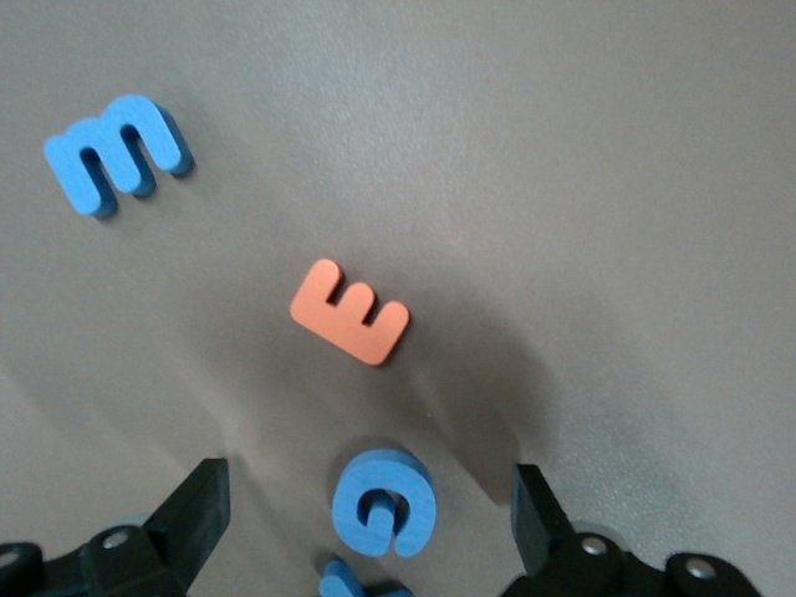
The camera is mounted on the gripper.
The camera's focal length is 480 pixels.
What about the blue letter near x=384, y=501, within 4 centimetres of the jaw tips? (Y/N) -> Y
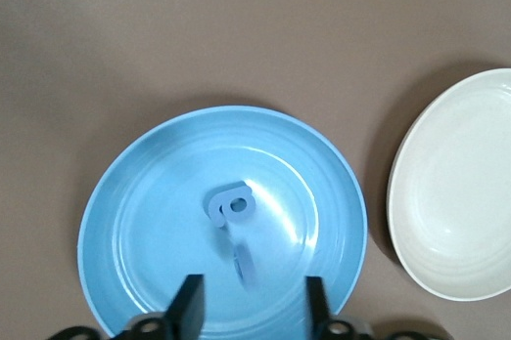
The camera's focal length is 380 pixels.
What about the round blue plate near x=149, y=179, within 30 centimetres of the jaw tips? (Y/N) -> Y
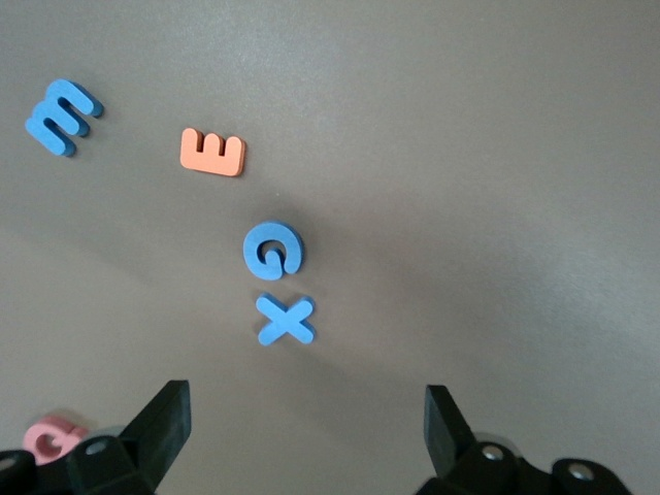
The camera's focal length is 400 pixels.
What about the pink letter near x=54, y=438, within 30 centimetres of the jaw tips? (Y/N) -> Y
